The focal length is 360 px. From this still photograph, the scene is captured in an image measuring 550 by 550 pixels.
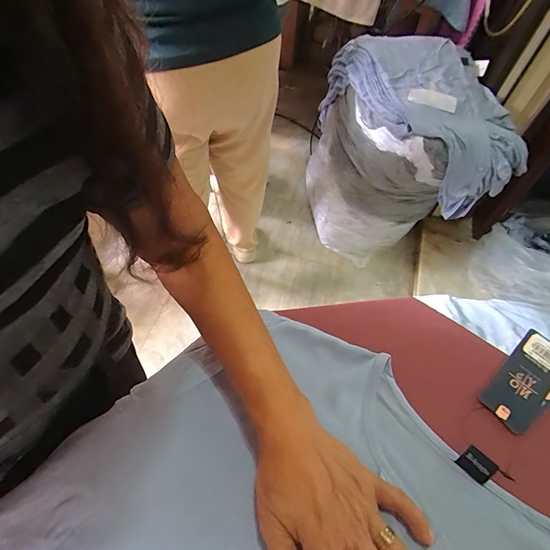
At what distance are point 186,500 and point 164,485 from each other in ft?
0.075

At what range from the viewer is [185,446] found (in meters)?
0.318

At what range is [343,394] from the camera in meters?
0.344

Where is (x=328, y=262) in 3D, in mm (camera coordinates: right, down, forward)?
(215, -50, 1440)

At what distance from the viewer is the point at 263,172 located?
3.332ft

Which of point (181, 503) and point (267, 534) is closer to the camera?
point (267, 534)

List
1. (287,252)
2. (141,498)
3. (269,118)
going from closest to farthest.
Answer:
(141,498) → (269,118) → (287,252)

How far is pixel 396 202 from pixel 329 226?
0.955 ft

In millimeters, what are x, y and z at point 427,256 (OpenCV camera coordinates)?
(624, -76, 1456)

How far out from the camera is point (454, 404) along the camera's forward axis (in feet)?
1.122

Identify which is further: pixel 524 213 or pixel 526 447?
pixel 524 213

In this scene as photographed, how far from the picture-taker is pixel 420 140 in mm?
1001

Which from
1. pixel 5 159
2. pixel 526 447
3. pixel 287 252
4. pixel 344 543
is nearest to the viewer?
pixel 5 159

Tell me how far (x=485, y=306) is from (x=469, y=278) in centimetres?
81.6

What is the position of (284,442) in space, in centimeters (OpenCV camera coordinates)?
(0.7, 13.2, 27.9)

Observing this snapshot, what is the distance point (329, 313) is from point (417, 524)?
0.197 meters

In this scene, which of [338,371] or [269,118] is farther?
[269,118]

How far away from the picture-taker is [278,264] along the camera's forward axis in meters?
1.405

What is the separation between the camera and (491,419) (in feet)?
1.097

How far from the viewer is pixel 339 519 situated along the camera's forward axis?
258 mm

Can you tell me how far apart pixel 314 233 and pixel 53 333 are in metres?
1.377

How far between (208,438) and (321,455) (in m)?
0.105

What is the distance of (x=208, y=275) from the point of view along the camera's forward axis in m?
0.326
